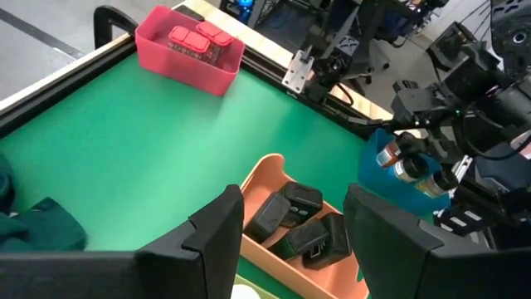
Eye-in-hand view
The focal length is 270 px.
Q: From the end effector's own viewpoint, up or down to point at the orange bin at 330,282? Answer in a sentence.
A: Aiming the end effector at the orange bin at 330,282 requires, in the camera image, a move down.
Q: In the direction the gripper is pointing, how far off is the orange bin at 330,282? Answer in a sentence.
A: The remaining forward travel before the fingers are even with the orange bin at 330,282 is 21.6 centimetres.
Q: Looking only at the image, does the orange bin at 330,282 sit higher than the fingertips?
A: No.
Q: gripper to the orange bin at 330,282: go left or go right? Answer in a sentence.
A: In the photo, the orange bin at 330,282 is found to the right of the gripper.
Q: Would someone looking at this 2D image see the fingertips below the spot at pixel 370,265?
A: No.
